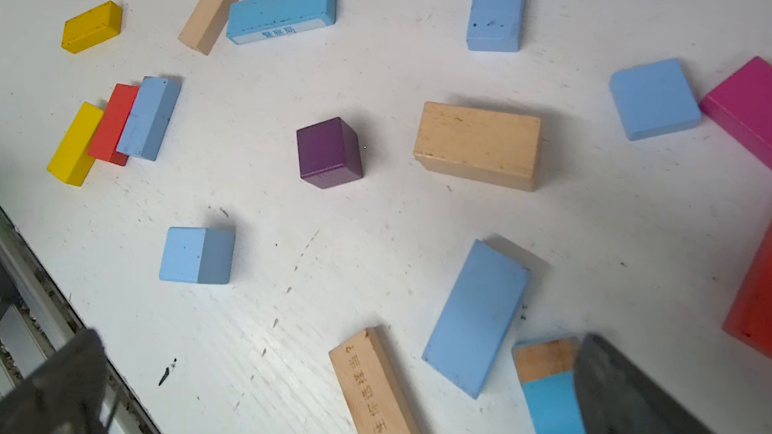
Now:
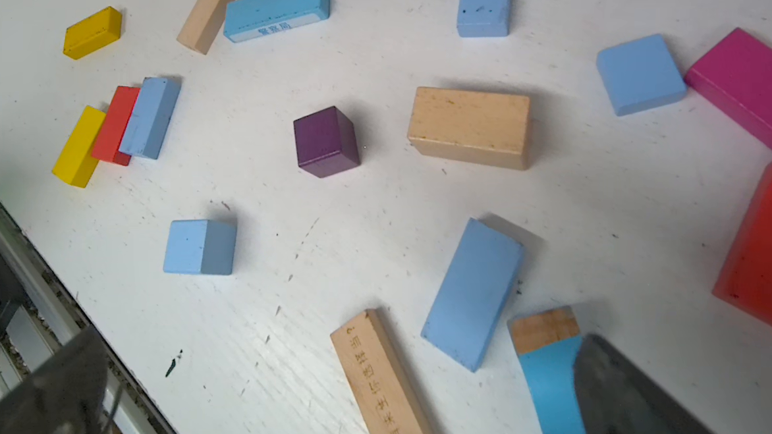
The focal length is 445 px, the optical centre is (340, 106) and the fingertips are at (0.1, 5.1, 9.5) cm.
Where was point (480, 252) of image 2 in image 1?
[485, 275]
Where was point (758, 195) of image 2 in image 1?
out of view
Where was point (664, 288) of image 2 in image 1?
[674, 320]
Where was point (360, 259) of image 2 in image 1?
[361, 274]
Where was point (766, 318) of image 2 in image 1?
out of view
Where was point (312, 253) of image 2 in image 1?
[312, 266]
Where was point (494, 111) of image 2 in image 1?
[504, 131]
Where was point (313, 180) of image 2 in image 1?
[315, 191]
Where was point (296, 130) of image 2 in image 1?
[299, 139]
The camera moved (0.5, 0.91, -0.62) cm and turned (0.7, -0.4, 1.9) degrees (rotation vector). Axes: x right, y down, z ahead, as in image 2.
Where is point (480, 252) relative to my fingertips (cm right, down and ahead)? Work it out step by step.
Match in image 1: (485, 275)
Lens distortion: small, but non-square pixels can throw off triangulation
Estimated depth ≈ 22.1 cm
Right of the camera ≈ 7.0 cm
Down from the camera ≈ 6.8 cm
Offset = (right, down, depth) - fingertips = (7.0, 6.8, 22.1) - (0.1, 5.1, 9.5) = (6.9, 1.7, 12.6) cm
Between the fingers? no
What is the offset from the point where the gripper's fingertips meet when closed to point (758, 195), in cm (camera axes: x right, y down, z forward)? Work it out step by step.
Match in image 1: out of view, so can't triangulate
Estimated depth ≈ 19.0 cm
Right of the camera ≈ 17.9 cm
Down from the camera ≈ 3.5 cm
Offset = (right, down, depth) - fingertips = (17.9, 3.5, 19.0) - (0.1, 5.1, 9.5) = (17.8, -1.6, 9.5) cm
Between the fingers? no
